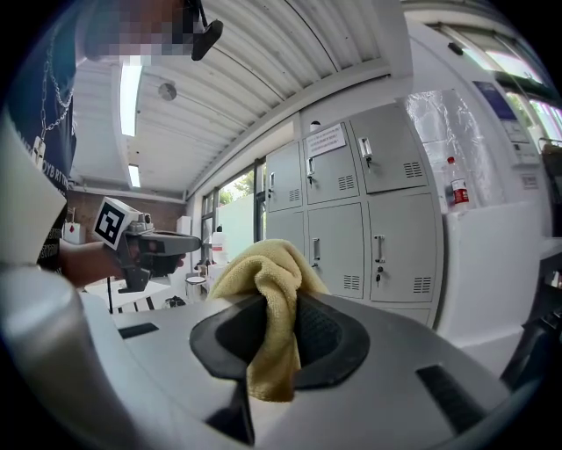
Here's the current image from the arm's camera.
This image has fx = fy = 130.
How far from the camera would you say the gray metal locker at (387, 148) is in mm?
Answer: 445 millimetres
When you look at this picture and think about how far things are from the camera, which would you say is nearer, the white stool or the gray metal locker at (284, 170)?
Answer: The gray metal locker
